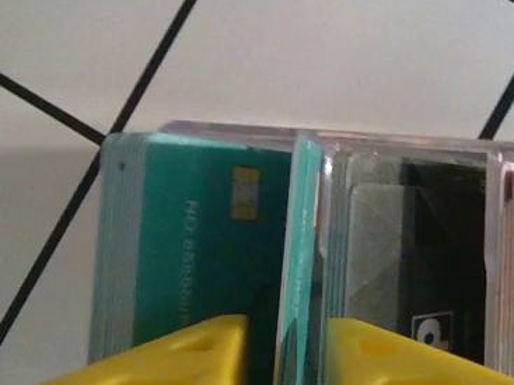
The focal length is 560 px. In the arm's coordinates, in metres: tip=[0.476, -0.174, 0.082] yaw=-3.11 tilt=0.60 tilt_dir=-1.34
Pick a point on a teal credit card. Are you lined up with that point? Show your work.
Teal credit card: at (193, 207)
Going straight down, the gripper lands at: (316, 290)
Offset right in the image ≈ -0.016 m
Offset up in the image ≈ 0.023 m
Image right, in the arm's axes = (cos(yaw), sin(yaw)) = (cos(-3.11), sin(-3.11)) = (-1.000, -0.032)
Image up, in the arm's axes = (-sin(yaw), cos(yaw)) = (0.032, -1.000)
Move = offset right * image right + offset up * image up = -0.016 * (-1.000, -0.032) + 0.023 * (0.032, -1.000) = (0.017, -0.022) m
New position = tip + move = (0.476, -0.174) + (0.017, -0.022) = (0.493, -0.196) m
Distance to move = sqrt(0.017^2 + (-0.022)^2) = 0.028 m
Lined up (within 0.02 m)? 0.028 >= 0.02, so no
